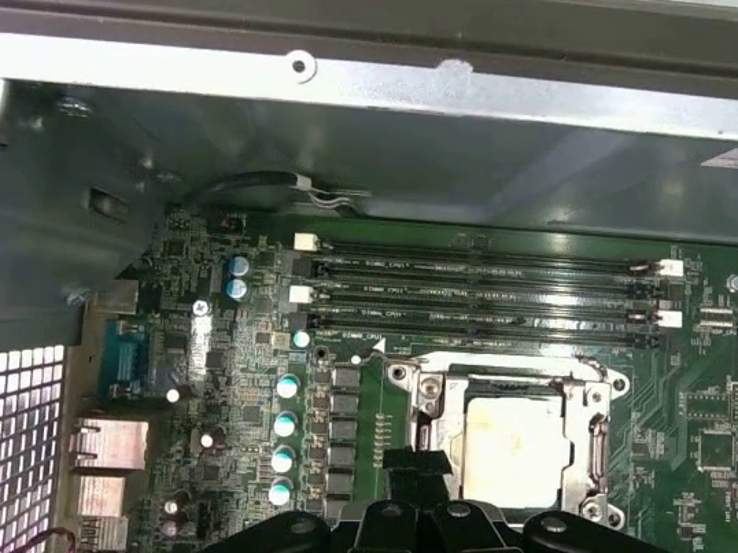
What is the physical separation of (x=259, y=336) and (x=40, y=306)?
92mm

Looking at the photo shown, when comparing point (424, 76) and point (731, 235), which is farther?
point (731, 235)

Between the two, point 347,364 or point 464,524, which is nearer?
point 464,524

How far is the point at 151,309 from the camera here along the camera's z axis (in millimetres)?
221

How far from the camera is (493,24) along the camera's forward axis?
80mm

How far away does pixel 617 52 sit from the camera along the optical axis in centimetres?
8.0

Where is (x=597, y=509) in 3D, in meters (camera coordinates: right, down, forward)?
(0.095, 0.096, 0.222)

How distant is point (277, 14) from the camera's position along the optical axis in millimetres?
79

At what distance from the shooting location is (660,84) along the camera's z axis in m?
0.081

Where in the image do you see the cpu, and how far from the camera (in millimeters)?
[519,448], 220 millimeters

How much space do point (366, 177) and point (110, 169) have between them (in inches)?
3.02

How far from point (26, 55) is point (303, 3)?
0.133 ft

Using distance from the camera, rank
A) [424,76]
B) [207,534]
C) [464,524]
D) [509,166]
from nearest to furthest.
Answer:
1. [424,76]
2. [464,524]
3. [509,166]
4. [207,534]

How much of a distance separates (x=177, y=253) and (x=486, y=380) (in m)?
0.139

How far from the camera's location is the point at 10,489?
161 mm

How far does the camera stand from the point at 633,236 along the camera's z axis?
0.765 feet

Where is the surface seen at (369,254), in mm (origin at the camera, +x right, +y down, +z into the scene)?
(0, -9, 229)

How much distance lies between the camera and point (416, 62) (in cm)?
8.0
